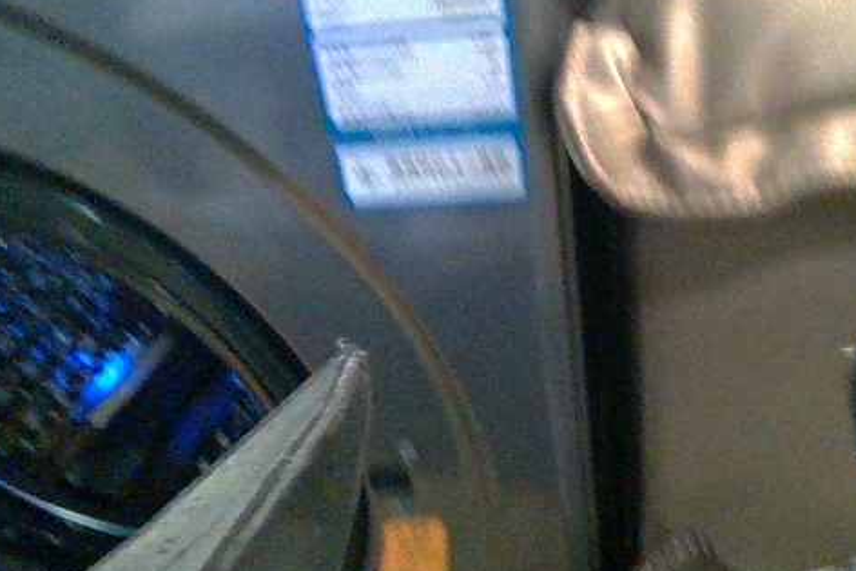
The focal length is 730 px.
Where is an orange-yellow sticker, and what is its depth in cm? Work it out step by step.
Pixel: (414, 542)
Opposite edges: (381, 563), (448, 563)
Span in pixels = 448 − 381 = 67 px
Physical span ≈ 3.4 cm
Depth = focal length × physical span / span in pixels = 730 × 3.4 / 67 = 37.0 cm
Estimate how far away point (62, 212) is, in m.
0.284
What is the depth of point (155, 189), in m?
0.270
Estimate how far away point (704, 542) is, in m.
0.271
